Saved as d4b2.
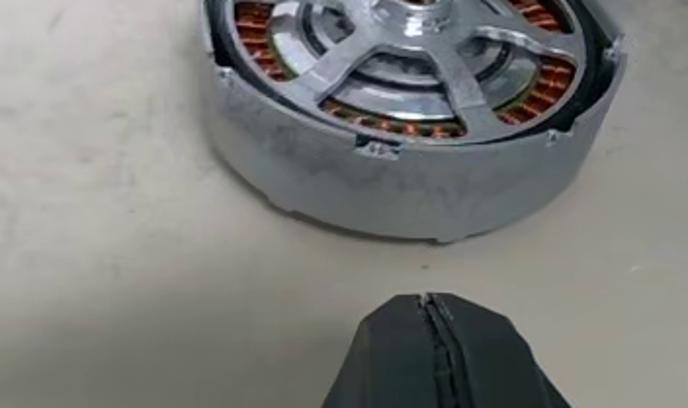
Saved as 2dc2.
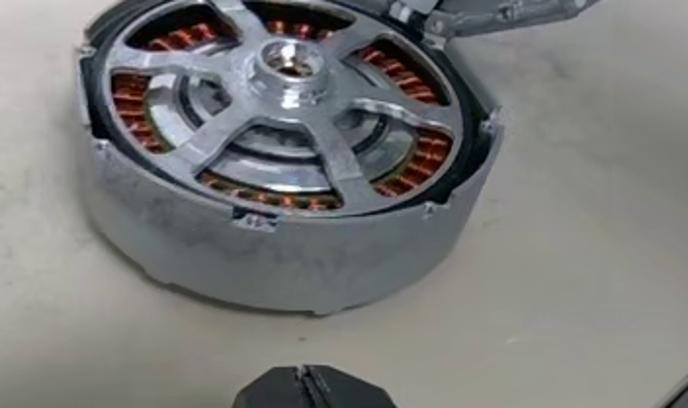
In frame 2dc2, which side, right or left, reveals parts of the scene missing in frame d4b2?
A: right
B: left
A
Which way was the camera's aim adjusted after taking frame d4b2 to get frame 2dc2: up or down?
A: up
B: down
A
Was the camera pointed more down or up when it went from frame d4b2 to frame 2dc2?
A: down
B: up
B
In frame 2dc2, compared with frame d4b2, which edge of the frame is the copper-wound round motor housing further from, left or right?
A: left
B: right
B
